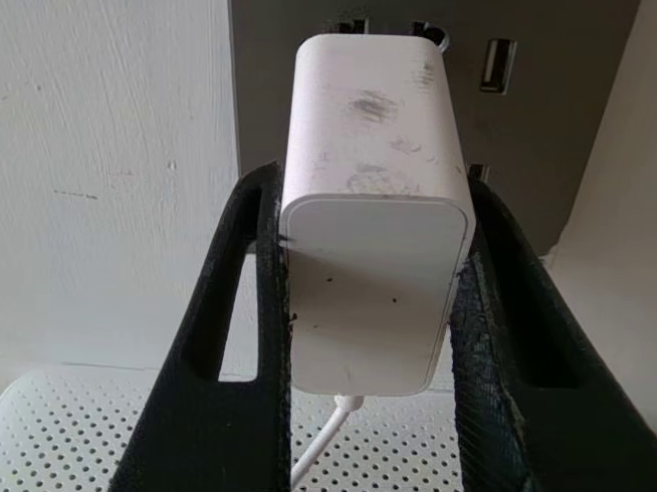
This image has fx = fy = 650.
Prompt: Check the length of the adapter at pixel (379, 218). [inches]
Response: It measures roughly 2.8 in.

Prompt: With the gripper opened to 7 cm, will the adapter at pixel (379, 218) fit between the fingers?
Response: Yes.

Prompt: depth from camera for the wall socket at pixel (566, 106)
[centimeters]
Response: The camera is 15.2 cm from the wall socket at pixel (566, 106).

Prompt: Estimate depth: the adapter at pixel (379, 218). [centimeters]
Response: About 10.1 cm from the camera.

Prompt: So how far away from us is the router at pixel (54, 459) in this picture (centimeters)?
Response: Roughly 22.0 cm from the viewpoint.

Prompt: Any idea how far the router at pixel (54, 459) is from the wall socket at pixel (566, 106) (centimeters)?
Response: That's roughly 19.5 cm.

